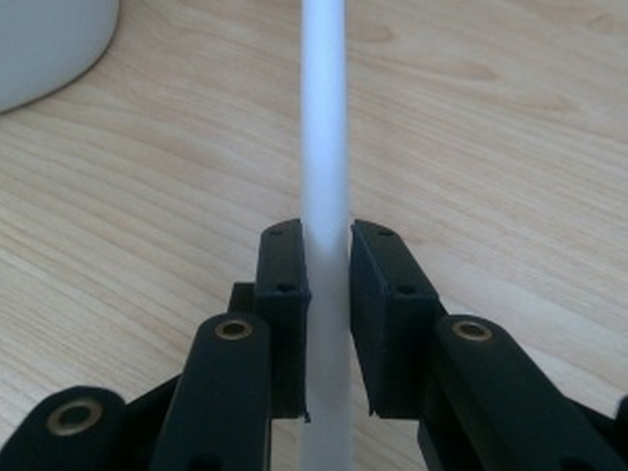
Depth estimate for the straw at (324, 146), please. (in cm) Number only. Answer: 11
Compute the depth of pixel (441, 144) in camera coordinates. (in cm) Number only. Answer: 19
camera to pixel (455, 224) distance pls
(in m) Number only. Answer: 0.18
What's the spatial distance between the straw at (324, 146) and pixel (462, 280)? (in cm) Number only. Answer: 9
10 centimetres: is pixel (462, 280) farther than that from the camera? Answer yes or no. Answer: yes
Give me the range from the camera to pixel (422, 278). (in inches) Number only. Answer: 3
